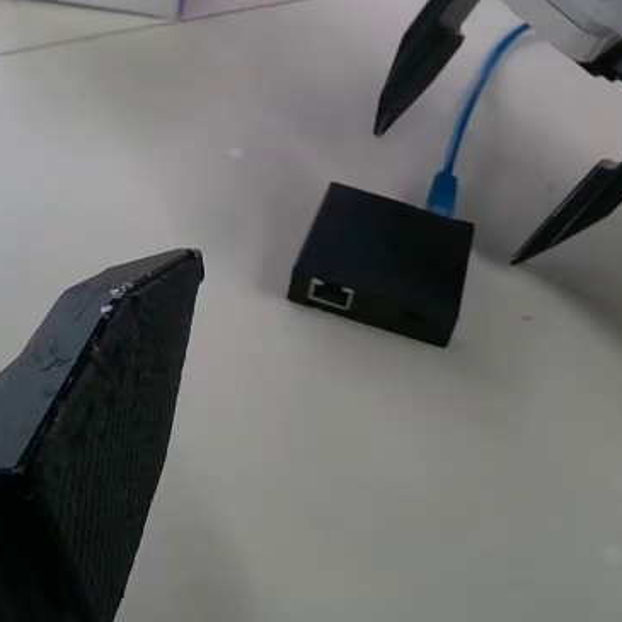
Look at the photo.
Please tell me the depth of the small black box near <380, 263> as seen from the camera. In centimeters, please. Estimated at 22.6 centimeters.
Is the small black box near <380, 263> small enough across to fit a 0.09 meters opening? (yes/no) yes
